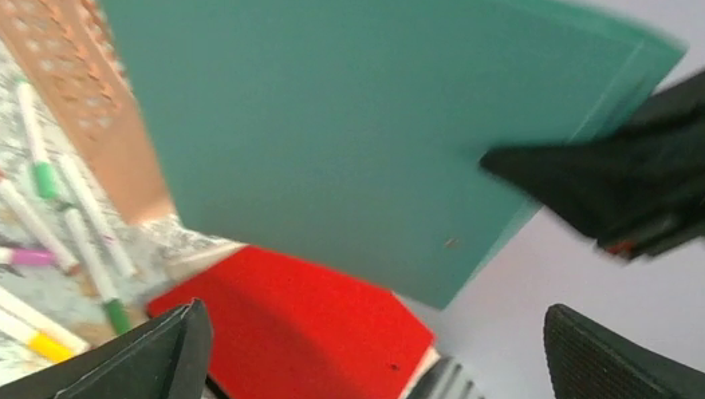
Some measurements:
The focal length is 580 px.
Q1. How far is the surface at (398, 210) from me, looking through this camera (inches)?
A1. 15.0 in.

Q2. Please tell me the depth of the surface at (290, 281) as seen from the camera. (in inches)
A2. Its depth is about 24.6 in.

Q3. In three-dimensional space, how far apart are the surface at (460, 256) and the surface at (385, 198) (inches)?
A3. About 3.1 in.

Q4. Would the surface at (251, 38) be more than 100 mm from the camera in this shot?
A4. yes

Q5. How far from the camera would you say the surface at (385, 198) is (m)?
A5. 0.376 m from the camera.

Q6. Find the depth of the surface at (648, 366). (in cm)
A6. Roughly 9.4 cm from the viewpoint.

